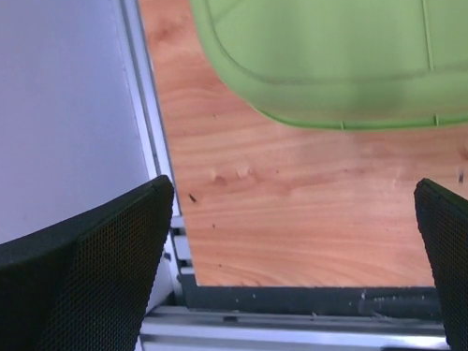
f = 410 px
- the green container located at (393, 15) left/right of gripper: Right.
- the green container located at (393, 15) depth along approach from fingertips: 7.3 centimeters.
